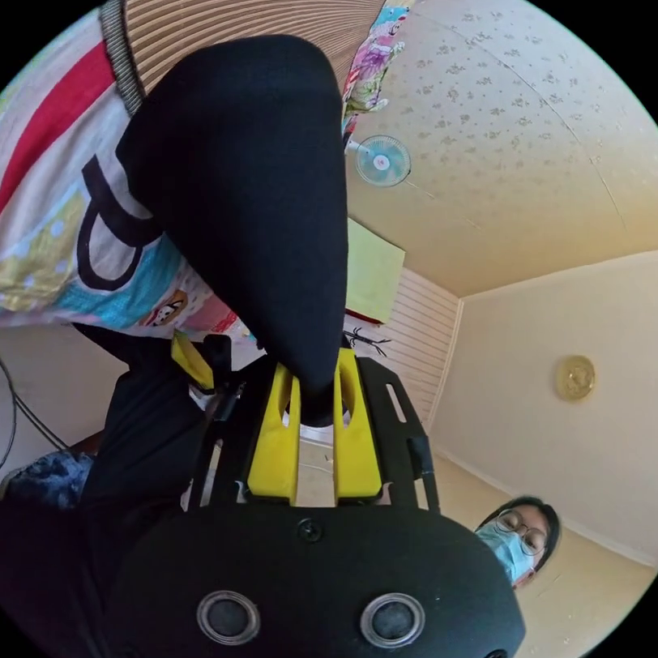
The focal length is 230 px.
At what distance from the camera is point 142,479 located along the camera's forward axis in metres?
0.24

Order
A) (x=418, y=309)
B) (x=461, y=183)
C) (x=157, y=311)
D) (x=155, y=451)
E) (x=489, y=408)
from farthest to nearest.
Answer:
(x=418, y=309) → (x=489, y=408) → (x=461, y=183) → (x=155, y=451) → (x=157, y=311)

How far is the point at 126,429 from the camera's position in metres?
0.29

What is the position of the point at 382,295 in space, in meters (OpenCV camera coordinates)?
(0.652, -0.412, 2.725)

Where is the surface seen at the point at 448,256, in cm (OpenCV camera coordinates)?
(147.5, -92.0, 256.3)

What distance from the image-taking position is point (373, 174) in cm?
146.8

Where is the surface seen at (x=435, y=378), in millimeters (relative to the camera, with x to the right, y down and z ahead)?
(1619, 711, 3191)

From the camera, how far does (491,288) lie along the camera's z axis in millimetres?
2725

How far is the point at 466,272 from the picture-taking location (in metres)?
2.69

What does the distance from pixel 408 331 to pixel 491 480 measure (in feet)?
7.03

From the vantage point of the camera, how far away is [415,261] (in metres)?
2.94

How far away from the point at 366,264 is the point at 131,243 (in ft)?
8.74

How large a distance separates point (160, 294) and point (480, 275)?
10.786ft

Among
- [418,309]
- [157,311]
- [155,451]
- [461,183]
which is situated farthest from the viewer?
[418,309]

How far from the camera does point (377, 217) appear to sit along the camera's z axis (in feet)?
7.88

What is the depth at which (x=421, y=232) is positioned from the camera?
2.37 meters

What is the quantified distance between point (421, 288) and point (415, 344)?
0.81 m

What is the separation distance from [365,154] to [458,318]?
280.5 cm

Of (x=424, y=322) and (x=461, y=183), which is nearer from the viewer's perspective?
(x=461, y=183)

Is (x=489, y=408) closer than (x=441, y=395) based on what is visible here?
Yes

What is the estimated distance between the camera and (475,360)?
2709mm

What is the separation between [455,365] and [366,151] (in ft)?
9.68

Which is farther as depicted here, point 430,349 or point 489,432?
point 430,349
